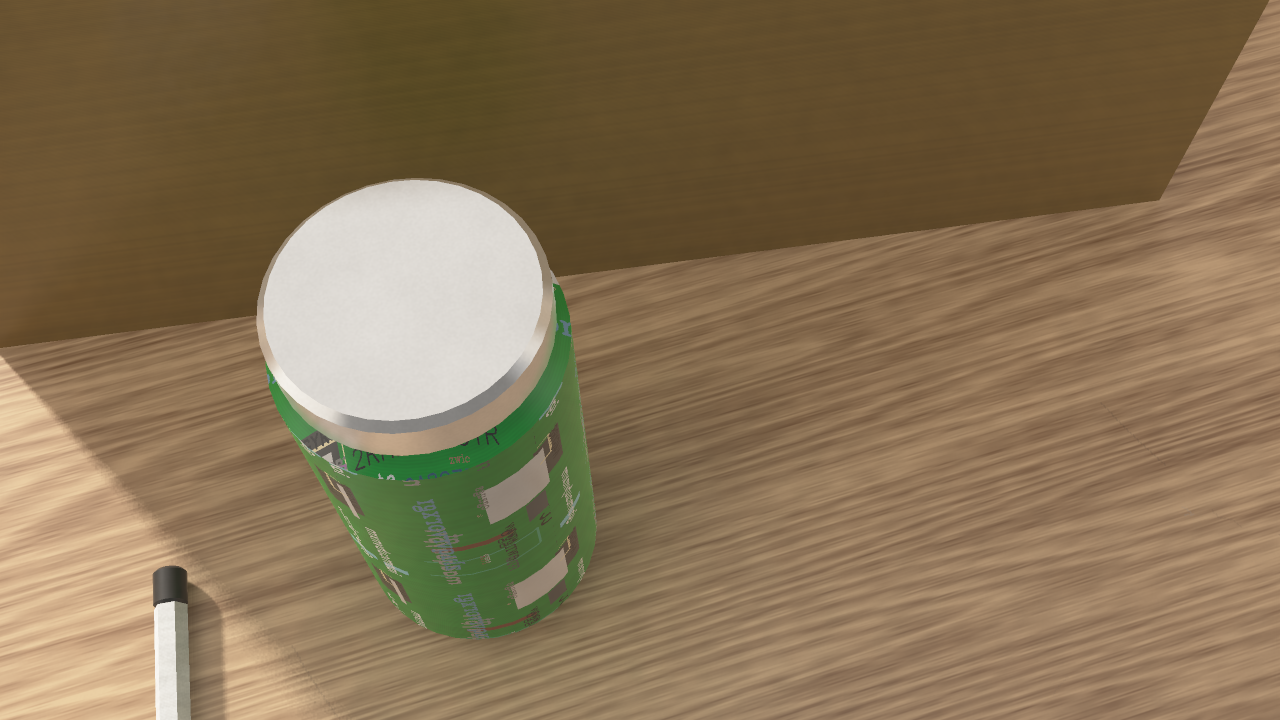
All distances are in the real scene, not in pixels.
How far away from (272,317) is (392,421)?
0.037 meters

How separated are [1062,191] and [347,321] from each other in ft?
0.887

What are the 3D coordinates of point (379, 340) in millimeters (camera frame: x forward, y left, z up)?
(288, 55, 4)

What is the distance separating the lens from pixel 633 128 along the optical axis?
0.398m

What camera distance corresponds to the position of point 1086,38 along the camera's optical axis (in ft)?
1.280

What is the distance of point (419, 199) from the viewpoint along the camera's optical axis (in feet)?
0.999

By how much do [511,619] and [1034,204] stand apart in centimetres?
22.6

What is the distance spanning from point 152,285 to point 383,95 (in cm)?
11.8

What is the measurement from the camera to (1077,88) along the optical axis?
41.0 cm

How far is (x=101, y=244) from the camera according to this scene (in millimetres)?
412

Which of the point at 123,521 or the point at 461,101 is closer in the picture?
the point at 461,101

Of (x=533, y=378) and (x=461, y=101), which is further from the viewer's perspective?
(x=461, y=101)

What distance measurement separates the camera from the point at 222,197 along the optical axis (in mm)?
400

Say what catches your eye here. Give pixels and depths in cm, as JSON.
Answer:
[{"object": "jar", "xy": [436, 399], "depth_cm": 28.1}]

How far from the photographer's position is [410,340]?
288mm

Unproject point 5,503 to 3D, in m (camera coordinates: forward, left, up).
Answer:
(0.429, 0.200, -0.045)

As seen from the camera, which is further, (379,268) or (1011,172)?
(1011,172)

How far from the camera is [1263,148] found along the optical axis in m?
0.483
